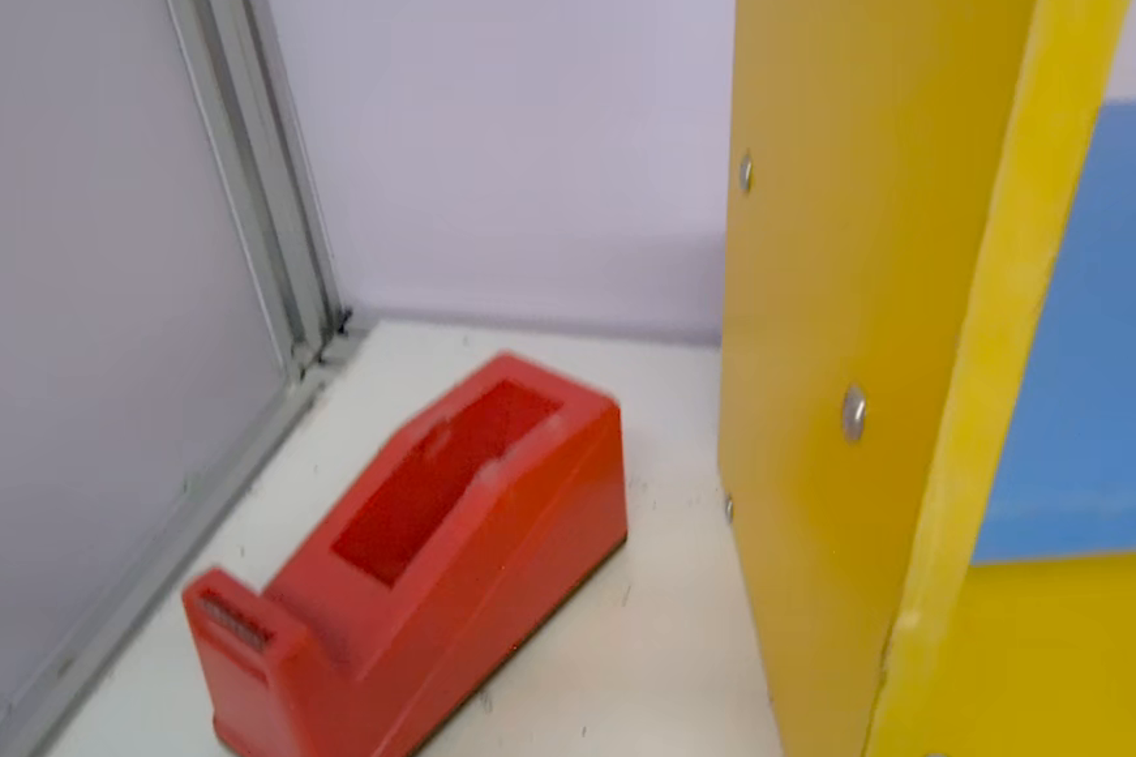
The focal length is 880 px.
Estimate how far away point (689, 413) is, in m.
0.44
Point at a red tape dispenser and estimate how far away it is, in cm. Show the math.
Position in the image: (479, 517)
Edges: (343, 497), (505, 658)
Size in pixels = sqrt((505 - 343)^2 + (658 - 497)^2) = 228 px
Actual size ≈ 7.6 cm
Depth = focal length * actual size / size in pixels = 880 * 7.6 / 228 = 29.3 cm
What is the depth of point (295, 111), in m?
0.48
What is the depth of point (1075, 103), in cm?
11.9
